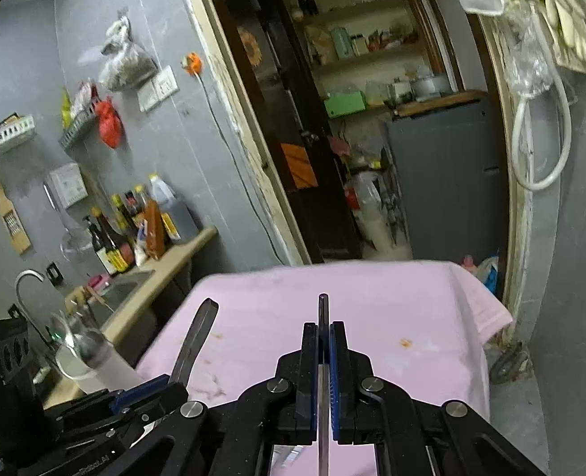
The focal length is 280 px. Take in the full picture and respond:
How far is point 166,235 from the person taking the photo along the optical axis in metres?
0.870

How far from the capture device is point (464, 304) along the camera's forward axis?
291mm

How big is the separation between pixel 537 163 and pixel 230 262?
99.8 cm

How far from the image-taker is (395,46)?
1.414m

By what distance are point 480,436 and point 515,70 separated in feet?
1.958

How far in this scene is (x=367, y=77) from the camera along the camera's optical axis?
64.41 inches

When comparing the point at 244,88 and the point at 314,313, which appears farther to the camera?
the point at 244,88

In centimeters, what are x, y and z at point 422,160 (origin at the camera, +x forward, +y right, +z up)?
(91.2, 47.1, 29.7)

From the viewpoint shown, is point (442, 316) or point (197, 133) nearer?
point (442, 316)

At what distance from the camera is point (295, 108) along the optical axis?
4.686 ft

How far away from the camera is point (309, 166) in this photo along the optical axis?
151.6 centimetres

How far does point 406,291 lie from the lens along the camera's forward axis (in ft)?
1.099

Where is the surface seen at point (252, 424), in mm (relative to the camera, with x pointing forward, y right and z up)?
(57, -11, -46)

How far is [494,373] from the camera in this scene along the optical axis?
0.717 meters

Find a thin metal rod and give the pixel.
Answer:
[323, 406]

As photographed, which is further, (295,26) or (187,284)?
(295,26)

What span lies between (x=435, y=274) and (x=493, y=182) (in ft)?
2.730

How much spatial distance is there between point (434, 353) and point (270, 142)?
71.9 cm
